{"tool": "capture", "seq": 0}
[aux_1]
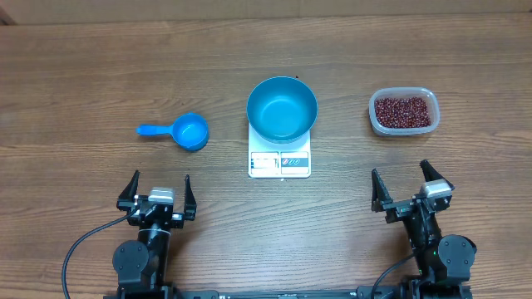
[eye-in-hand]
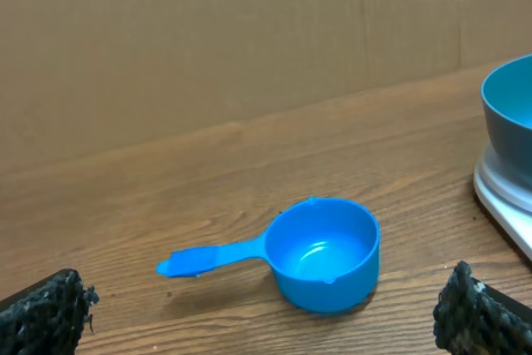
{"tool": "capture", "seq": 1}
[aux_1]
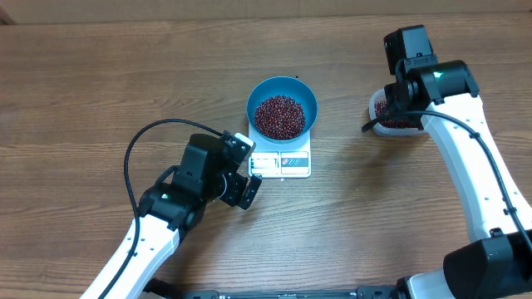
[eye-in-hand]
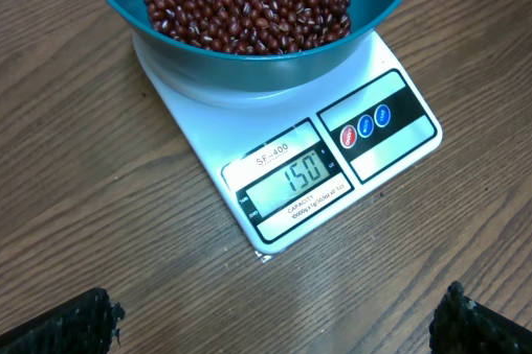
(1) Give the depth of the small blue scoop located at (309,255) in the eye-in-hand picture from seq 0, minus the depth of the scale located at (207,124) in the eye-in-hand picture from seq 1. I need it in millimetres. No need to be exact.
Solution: 101
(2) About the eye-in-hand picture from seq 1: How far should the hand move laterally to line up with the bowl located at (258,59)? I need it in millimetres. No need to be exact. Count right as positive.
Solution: -9
